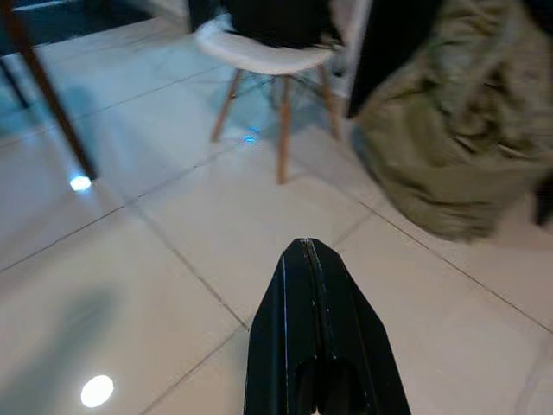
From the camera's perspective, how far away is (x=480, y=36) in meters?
0.910

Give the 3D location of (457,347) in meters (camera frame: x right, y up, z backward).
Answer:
(0.439, -0.353, -0.837)

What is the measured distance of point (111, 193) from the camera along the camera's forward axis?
1.122 m

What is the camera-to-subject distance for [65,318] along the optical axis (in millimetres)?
854

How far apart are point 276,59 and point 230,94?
300 millimetres

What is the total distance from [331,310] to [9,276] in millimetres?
1111

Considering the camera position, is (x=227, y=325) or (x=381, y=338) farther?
(x=227, y=325)

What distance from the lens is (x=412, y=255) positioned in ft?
3.316

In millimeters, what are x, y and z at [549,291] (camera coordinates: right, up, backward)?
(748, -246, -948)

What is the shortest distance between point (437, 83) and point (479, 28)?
0.559 feet

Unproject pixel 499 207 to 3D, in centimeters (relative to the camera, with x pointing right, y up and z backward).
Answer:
(61.9, -1.6, -95.6)

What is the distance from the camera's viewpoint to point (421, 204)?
3.417 ft

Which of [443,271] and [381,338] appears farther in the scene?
[443,271]

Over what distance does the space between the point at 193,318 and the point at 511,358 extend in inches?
30.65

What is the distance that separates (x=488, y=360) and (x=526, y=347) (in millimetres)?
112

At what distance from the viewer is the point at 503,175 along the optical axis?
34.42 inches

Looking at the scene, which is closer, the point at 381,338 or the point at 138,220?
the point at 381,338

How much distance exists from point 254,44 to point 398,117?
19.03 inches

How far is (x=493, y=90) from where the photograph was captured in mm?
884

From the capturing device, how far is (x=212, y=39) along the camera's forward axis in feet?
3.340

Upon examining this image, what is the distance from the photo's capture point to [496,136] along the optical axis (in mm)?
881
